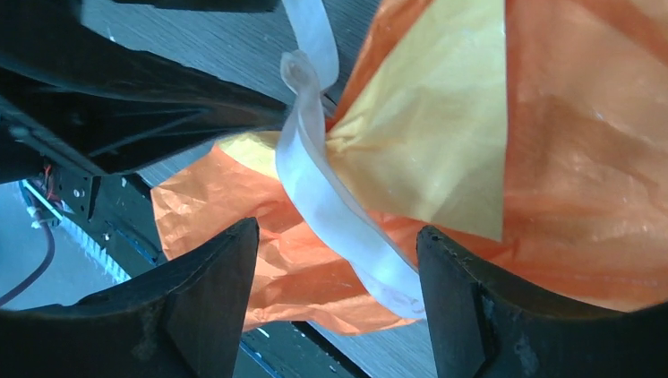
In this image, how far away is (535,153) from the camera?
14.5cm

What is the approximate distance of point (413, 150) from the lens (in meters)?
0.149

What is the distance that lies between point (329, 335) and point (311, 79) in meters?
0.197

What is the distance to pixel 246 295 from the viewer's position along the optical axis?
0.137 m

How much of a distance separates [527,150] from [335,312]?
0.115 meters

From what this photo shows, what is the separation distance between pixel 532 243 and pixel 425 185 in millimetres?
52

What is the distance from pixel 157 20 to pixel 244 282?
254 millimetres

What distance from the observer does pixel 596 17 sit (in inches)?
4.83

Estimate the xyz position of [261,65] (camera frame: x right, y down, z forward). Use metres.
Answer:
(-0.049, -0.084, 0.262)

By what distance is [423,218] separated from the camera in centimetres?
15.6

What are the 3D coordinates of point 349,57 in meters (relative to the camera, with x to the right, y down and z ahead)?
(0.009, -0.078, 0.229)

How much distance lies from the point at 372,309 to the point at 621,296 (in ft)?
0.327

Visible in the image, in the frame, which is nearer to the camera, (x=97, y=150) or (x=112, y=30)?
(x=97, y=150)

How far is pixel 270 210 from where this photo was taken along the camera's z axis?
0.800 feet

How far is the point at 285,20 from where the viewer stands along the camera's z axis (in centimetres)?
24.3

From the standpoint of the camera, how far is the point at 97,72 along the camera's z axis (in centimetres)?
11.1

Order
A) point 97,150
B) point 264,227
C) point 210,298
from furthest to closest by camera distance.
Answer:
point 264,227, point 97,150, point 210,298

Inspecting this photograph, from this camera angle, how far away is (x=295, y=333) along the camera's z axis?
31.5cm

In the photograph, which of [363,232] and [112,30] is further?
[112,30]

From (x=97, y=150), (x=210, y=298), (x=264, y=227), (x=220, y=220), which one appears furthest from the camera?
(x=220, y=220)

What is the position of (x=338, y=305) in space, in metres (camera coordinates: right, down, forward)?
(0.003, 0.057, 0.188)

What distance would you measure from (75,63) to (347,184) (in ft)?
0.347

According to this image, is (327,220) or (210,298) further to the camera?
(327,220)
